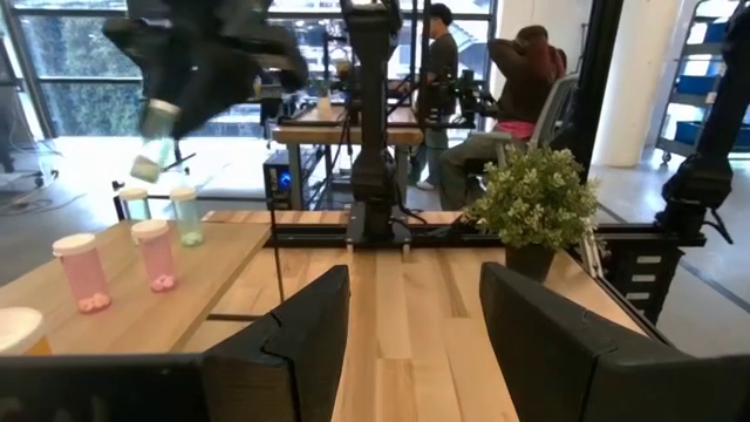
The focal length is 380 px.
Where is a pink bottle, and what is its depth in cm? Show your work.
Position in the image: (74, 250)
Endpoints: (71, 235), (91, 312)
Size in pixels = √((91 − 71)² + (312 − 235)²) = 80 px
Physical size ≈ 6.4 cm
Depth = focal length × physical size / size in pixels = 380 × 6.4 / 80 = 30.4 cm
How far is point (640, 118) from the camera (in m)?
4.151
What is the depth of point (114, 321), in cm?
29.5
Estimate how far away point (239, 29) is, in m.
0.300
